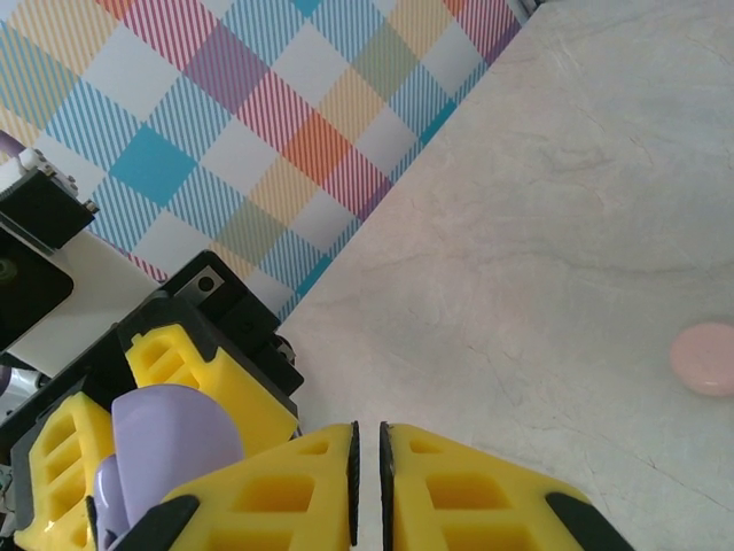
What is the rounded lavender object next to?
It is next to the yellow fingers of the other gripper, on the left.

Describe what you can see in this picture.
Yellow and black gripper fingers are over a pale marbled surface with a round pink object at the right, while another yellow and black gripper with a rounded lavender object is at the left in front of a colourful checked pattern.

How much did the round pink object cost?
I can't tell its price from a photo.

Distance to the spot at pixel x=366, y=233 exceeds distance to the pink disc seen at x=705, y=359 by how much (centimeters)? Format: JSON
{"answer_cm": 42.6}

